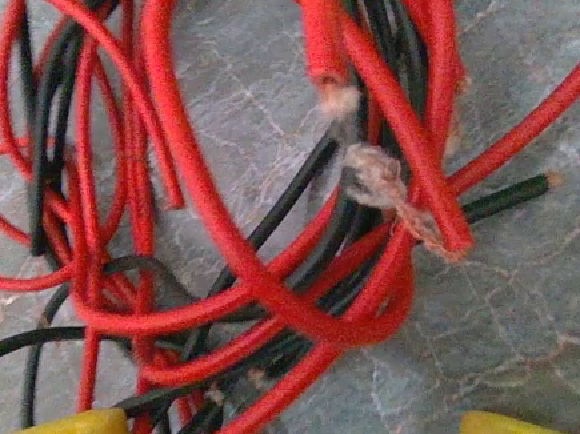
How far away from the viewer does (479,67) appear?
0.300ft

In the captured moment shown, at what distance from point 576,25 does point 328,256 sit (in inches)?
2.13

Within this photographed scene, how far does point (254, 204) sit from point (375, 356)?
43 millimetres

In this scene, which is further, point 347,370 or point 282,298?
point 347,370

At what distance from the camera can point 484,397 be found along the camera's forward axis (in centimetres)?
9.2

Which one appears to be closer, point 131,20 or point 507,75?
point 507,75

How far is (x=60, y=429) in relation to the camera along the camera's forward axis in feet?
0.26

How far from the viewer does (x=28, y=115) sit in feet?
0.42

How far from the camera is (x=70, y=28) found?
0.12 m

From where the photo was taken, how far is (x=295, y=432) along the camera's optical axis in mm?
115

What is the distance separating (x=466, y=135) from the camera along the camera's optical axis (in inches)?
3.66

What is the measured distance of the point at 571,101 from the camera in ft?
0.27

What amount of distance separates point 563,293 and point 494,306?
0.01m

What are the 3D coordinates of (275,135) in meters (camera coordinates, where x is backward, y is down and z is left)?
(-0.115, -0.018, 0.003)

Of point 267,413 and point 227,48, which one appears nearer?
point 267,413

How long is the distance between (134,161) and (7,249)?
0.07 metres

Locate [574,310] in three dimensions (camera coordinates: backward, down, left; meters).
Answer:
(-0.084, 0.015, -0.047)
